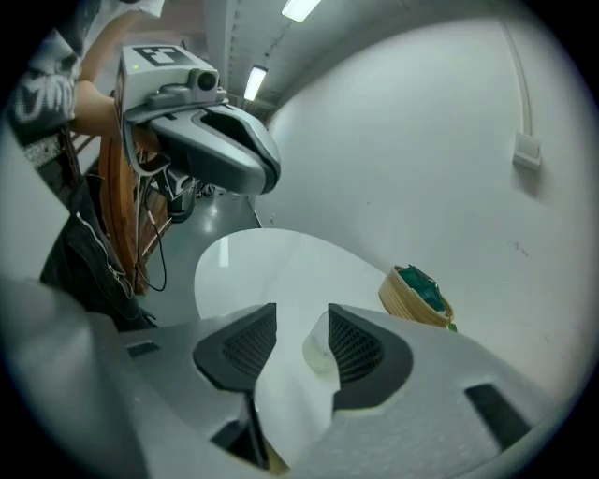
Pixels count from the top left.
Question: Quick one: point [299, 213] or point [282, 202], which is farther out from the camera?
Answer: Point [282, 202]

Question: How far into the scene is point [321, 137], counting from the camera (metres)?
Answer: 1.05 m

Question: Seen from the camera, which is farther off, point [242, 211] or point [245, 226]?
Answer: Point [242, 211]

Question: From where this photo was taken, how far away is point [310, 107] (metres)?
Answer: 1.26 m

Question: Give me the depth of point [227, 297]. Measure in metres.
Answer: 0.25 m

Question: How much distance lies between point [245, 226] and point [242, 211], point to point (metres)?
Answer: 0.84 m

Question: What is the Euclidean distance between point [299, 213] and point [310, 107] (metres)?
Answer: 1.26 m

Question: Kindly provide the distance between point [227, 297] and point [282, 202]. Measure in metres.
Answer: 1.54 m

